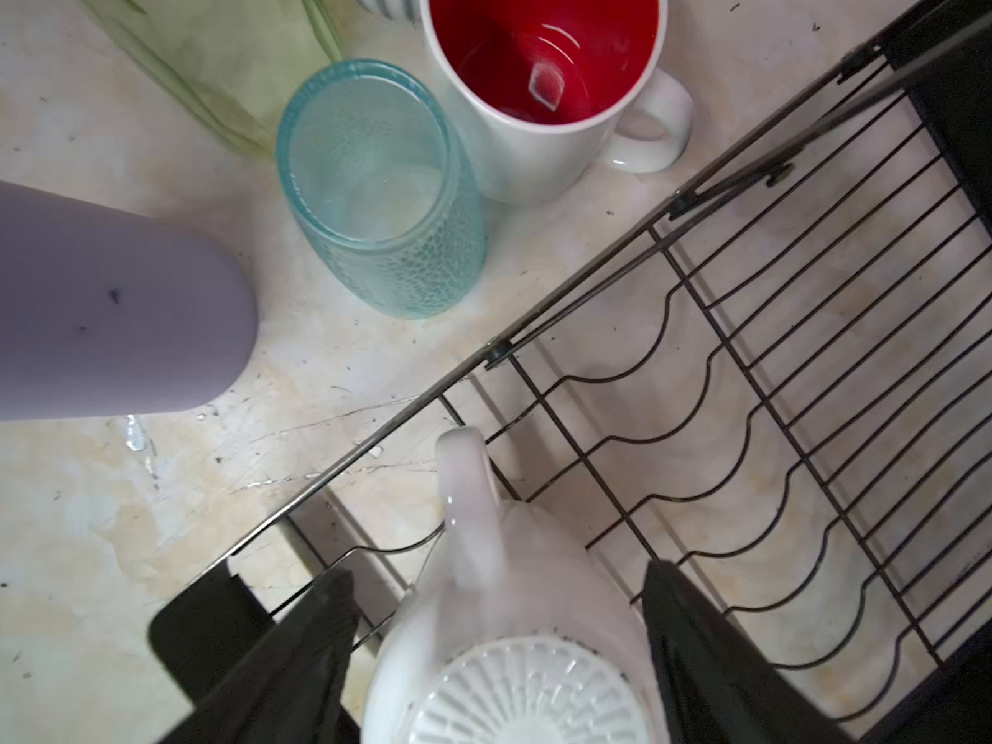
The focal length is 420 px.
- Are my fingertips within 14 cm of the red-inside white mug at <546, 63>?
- no
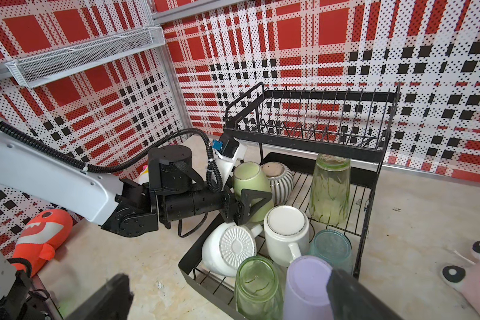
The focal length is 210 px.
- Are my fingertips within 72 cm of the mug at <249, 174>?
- yes
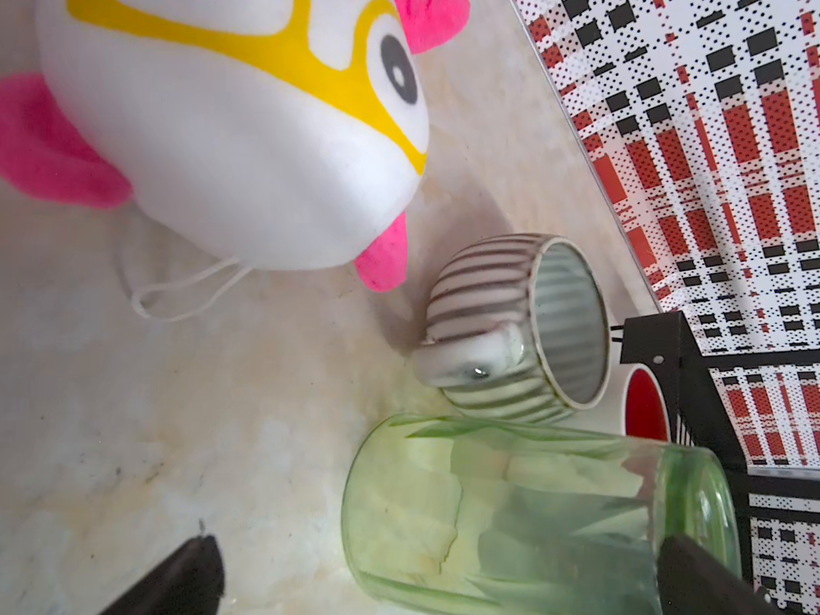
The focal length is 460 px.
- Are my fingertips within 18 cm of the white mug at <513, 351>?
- yes
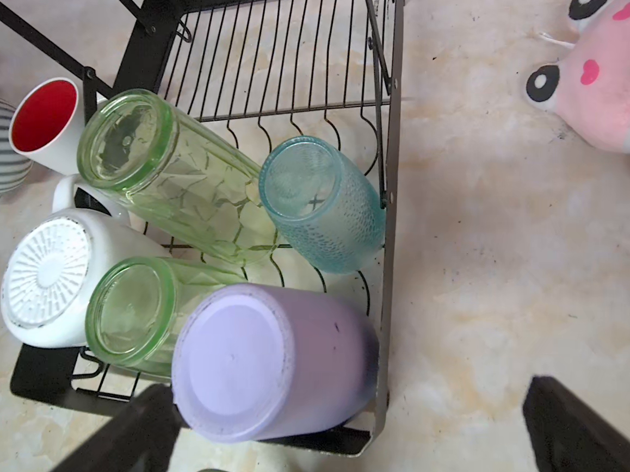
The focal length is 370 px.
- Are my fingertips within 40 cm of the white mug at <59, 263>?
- yes
